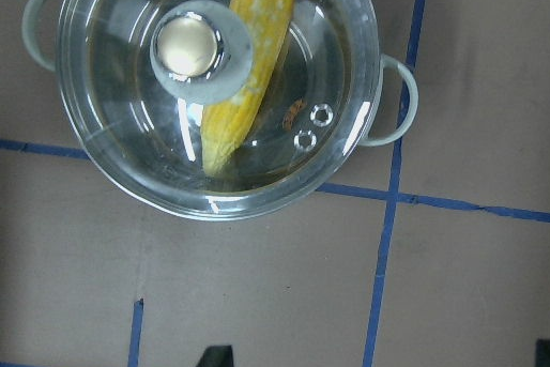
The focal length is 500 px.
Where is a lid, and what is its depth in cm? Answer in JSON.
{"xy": [157, 52], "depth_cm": 30.9}
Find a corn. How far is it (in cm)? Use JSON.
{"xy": [262, 1], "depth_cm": 40.4}
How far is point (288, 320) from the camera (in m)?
0.520
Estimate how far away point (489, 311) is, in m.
0.517
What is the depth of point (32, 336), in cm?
52.5
